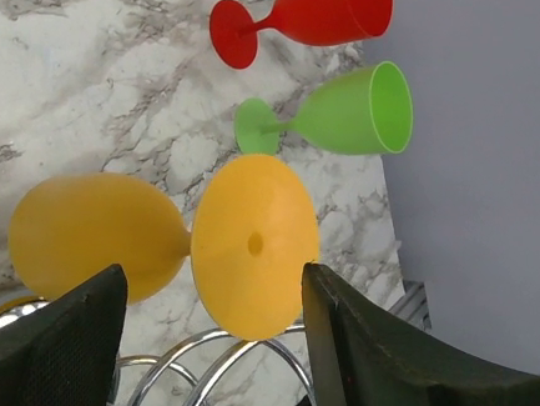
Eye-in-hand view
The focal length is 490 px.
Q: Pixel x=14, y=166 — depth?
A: about 349 mm
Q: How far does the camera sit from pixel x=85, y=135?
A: about 395 mm
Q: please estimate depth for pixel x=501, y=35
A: about 680 mm
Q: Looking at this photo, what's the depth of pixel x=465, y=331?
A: about 849 mm
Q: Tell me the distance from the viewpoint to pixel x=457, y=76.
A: about 731 mm
